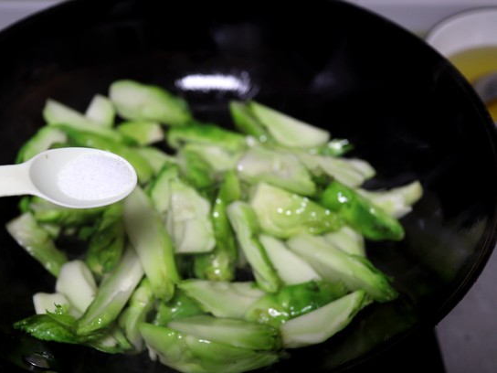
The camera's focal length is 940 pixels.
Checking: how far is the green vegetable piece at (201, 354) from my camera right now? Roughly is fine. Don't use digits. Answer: four hundred fifty-six millimetres
